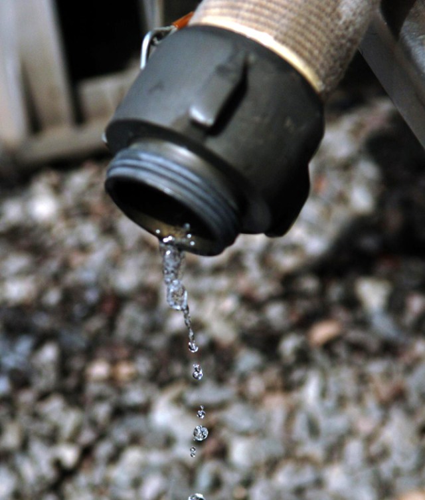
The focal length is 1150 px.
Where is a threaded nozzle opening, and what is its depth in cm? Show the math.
Position in the image: (174, 195)
Endpoints: (115, 157), (236, 235)
Size in pixels = √((236 − 115)² + (235 − 157)²) = 144 px
Physical size ≈ 5.8 cm
Distance = focal length × physical size / size in pixels = 1150 × 5.8 / 144 = 46.3 cm
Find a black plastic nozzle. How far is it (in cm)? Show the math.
Position in the image: (213, 140)
Endpoints: (163, 236), (261, 46)
Size in pixels = √((261 − 163)² + (236 − 46)²) = 214 px
Physical size ≈ 8.5 cm
Distance = focal length × physical size / size in pixels = 1150 × 8.5 / 214 = 45.7 cm
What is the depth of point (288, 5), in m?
0.465
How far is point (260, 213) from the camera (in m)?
0.470
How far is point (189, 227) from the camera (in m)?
0.502
